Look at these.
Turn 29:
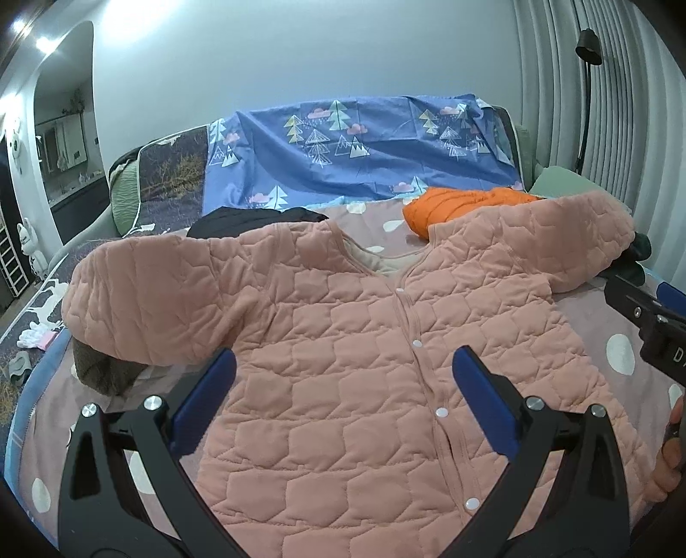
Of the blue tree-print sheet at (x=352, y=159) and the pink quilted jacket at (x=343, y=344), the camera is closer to the pink quilted jacket.
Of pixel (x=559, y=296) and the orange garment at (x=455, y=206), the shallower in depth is pixel (x=559, y=296).
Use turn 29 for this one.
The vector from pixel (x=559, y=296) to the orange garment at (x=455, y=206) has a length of 0.264 meters.
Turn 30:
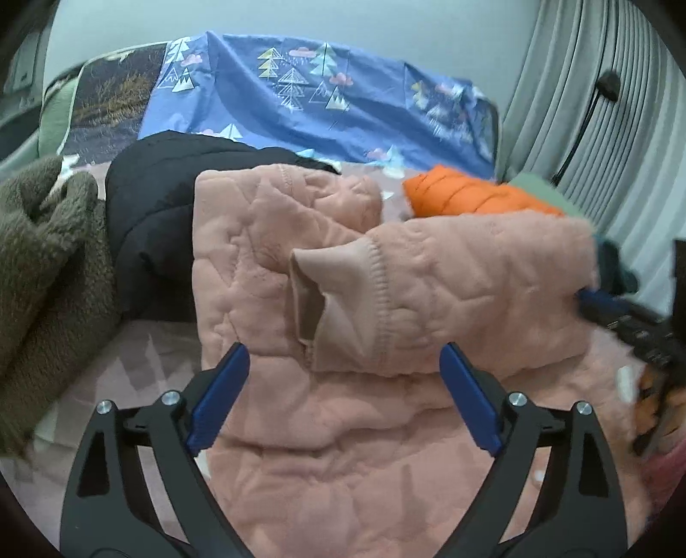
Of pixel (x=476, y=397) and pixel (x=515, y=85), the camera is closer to pixel (x=476, y=397).
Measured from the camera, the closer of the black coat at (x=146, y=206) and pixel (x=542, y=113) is the black coat at (x=146, y=206).
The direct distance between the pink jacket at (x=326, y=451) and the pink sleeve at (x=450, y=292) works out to 0.117 meters.
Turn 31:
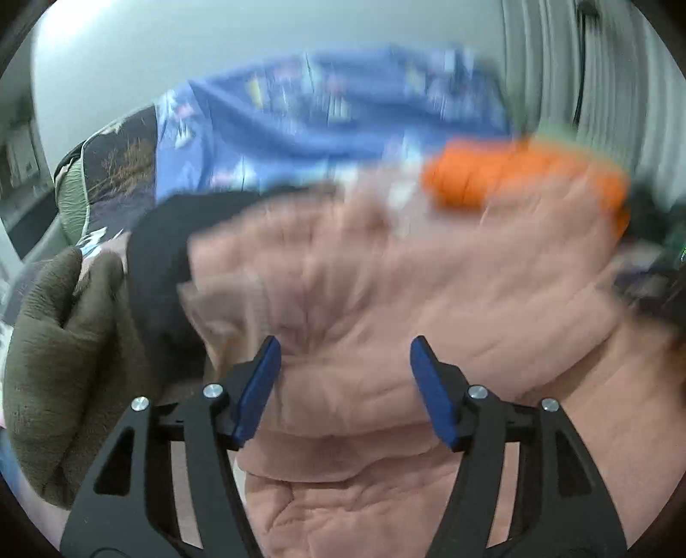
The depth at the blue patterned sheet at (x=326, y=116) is 0.792 meters.
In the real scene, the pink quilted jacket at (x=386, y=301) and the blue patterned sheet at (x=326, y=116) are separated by 0.842 meters, point to point.
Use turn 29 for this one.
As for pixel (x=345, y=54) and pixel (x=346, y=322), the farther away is pixel (x=345, y=54).
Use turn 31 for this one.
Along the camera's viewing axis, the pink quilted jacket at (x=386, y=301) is 0.164 meters out.
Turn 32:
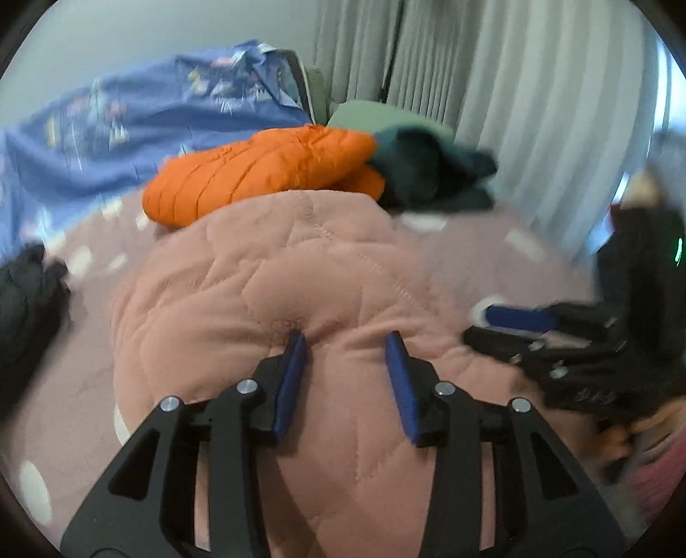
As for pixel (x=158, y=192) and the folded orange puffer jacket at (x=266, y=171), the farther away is pixel (x=158, y=192).
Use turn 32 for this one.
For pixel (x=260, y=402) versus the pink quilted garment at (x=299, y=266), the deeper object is the pink quilted garment at (x=299, y=266).
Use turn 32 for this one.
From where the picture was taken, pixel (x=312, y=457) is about 0.075 meters away.
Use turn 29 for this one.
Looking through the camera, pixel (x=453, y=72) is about 1.021 meters away.
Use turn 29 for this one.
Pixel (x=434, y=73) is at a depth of 1.027 meters.
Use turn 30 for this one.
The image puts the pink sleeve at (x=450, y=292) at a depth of 0.135 meters.
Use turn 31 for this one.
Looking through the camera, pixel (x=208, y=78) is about 0.687 meters away.
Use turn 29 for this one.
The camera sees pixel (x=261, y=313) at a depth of 0.309 meters.
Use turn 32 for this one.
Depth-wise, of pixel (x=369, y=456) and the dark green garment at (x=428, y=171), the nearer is pixel (x=369, y=456).
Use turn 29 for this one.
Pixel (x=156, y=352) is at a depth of 0.233 meters.
